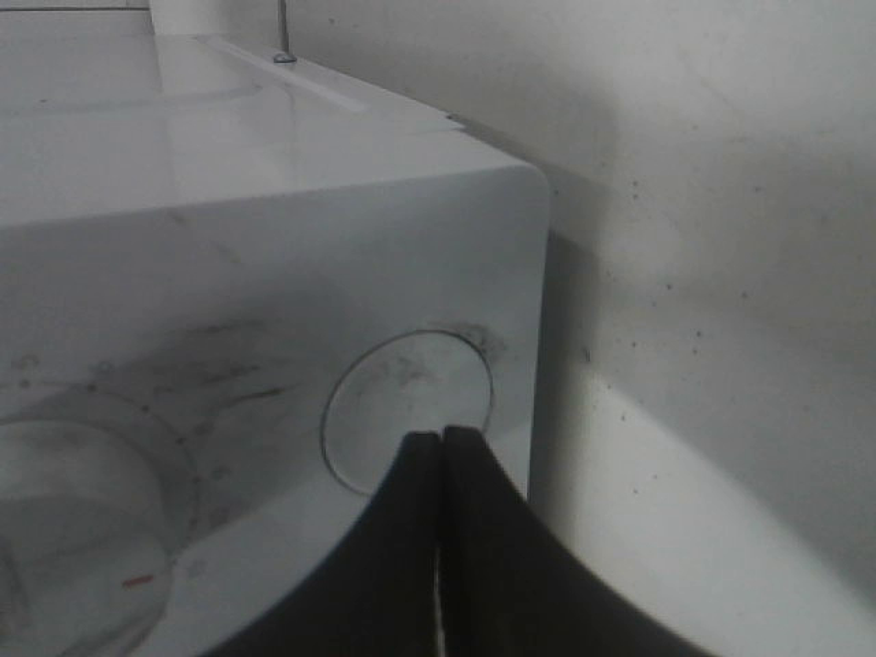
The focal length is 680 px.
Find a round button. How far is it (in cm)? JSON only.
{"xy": [398, 390], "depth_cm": 13.0}
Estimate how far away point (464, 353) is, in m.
0.134
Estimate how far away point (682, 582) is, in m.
0.138
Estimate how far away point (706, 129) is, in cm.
11.4
